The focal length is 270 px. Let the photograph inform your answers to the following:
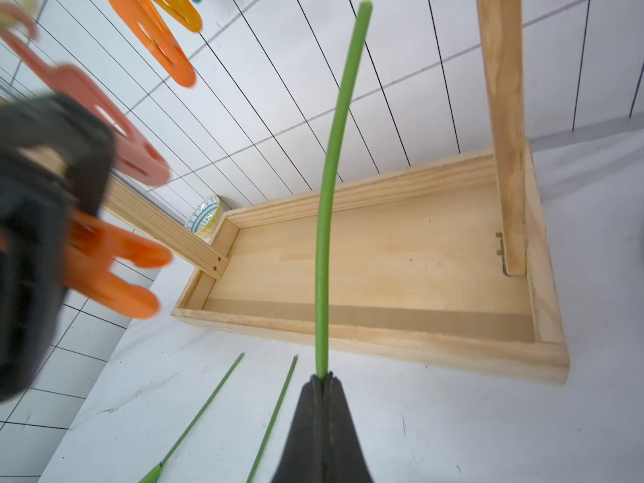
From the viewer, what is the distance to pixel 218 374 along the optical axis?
1.439ft

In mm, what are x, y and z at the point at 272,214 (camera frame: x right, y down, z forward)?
(-104, -52, 562)

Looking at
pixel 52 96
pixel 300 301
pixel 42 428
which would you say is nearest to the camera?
pixel 52 96

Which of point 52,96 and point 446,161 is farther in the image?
point 446,161

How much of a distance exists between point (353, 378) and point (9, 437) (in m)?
0.759

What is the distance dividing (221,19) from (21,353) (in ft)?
1.420

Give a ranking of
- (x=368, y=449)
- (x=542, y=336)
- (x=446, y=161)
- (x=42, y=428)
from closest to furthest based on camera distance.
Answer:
(x=542, y=336) → (x=368, y=449) → (x=446, y=161) → (x=42, y=428)

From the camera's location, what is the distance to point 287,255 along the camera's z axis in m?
0.500

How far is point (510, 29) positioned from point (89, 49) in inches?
24.79

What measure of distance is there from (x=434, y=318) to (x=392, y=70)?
30.6 centimetres

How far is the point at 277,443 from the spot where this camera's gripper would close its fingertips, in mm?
299

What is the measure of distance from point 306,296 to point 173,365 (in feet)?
1.005

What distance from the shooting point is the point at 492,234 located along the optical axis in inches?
12.56

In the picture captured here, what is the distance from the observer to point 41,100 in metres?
0.062

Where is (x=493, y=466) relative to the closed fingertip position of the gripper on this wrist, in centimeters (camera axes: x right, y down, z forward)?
(14.1, 12.2, 12.7)

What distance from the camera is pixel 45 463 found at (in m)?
0.591

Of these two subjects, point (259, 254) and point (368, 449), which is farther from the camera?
point (259, 254)

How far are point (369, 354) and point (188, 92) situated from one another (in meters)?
0.498

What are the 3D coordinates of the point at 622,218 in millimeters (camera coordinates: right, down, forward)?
(296, -21, 266)

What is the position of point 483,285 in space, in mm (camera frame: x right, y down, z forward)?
(176, 45, 295)

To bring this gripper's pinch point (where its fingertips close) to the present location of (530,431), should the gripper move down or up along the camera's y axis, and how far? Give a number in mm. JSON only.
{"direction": "down", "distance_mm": 95}

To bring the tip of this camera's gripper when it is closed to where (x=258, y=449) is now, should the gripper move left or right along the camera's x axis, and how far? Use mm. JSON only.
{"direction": "left", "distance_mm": 80}

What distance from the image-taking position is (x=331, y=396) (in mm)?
82

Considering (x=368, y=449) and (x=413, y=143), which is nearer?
(x=368, y=449)

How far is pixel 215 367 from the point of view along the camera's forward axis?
0.452 m

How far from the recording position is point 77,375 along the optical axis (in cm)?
65.2

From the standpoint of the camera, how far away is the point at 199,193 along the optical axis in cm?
71.5
